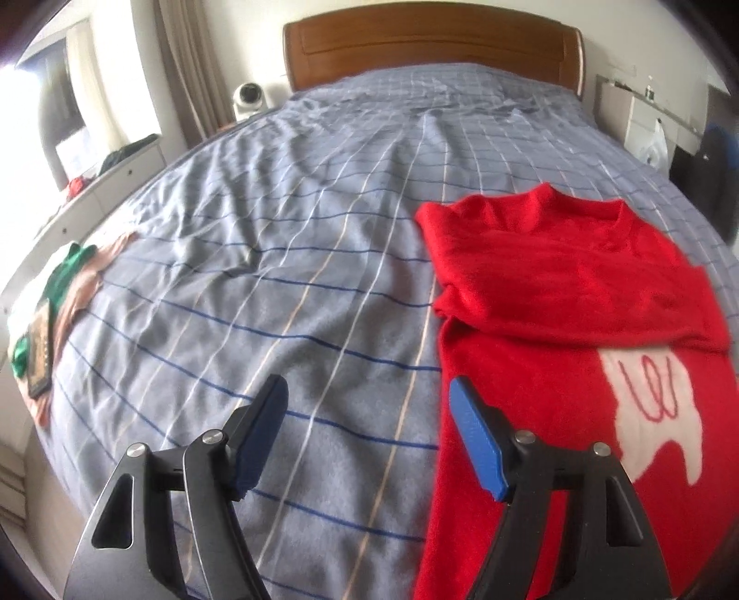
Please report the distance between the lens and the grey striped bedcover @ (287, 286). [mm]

223 mm

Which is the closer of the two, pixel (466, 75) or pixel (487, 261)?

pixel (487, 261)

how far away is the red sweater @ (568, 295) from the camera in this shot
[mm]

170 mm

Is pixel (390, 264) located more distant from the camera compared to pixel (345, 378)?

yes

